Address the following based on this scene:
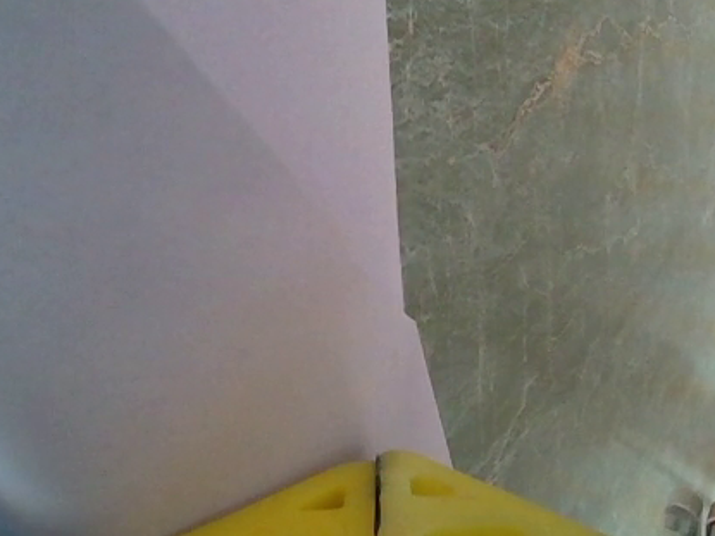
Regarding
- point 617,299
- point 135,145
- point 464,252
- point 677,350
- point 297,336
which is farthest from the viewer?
point 677,350

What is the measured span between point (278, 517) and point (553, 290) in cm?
10.6

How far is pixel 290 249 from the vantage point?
0.081m

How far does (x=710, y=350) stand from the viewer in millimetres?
383

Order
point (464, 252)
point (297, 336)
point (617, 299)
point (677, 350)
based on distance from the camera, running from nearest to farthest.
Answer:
point (297, 336), point (464, 252), point (617, 299), point (677, 350)

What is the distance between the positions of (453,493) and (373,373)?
23 millimetres

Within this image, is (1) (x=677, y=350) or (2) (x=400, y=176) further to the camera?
(1) (x=677, y=350)

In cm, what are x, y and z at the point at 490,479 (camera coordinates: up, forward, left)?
(-4.5, 14.6, -2.9)

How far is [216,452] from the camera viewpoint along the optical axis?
0.246 ft

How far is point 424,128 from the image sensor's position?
0.105 m

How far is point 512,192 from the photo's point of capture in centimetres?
13.5

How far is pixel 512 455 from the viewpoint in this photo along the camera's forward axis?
155mm

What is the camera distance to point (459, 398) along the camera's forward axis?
0.422ft

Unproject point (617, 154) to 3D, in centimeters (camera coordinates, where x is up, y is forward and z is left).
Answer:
(3.2, 18.8, -7.4)

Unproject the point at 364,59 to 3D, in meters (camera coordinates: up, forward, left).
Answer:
(0.027, 0.088, -0.001)

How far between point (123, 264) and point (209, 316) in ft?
0.039

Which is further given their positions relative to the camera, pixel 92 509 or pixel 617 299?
pixel 617 299

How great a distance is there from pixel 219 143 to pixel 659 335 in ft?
0.781

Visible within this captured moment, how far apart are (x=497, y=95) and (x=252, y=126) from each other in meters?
0.065

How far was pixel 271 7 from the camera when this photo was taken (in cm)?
7.4

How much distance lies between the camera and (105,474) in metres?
0.065

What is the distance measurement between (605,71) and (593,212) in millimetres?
37

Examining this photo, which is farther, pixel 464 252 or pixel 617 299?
pixel 617 299
